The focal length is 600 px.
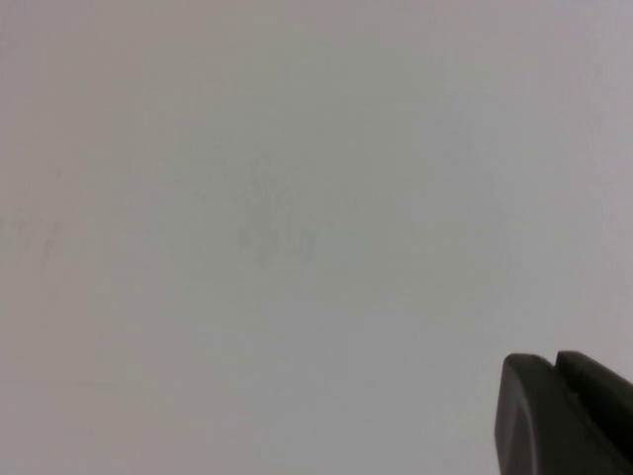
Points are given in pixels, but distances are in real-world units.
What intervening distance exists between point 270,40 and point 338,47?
0.133 feet

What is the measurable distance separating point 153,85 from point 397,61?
0.473 feet

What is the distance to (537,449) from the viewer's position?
8.1cm

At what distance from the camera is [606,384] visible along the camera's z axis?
0.098 m

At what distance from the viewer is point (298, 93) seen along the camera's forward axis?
356mm

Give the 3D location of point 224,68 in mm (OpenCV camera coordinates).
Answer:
(-56, -103, 357)

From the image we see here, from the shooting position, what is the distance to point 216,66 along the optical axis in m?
0.357

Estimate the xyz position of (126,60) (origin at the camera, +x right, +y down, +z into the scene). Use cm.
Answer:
(-11.4, -10.8, 35.9)

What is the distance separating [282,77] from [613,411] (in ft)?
0.981

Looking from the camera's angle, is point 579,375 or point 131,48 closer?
point 579,375

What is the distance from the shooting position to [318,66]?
0.355 meters

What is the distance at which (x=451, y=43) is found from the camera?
0.354 meters

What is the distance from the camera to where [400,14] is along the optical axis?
355 millimetres

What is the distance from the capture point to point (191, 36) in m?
0.358

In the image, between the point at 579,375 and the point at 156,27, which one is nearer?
the point at 579,375

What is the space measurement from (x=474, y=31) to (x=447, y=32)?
1.5 centimetres

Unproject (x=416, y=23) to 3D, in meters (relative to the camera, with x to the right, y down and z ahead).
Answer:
(0.057, -0.129, 0.355)

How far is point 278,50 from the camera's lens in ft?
1.168

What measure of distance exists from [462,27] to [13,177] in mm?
279

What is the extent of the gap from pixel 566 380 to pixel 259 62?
296 mm
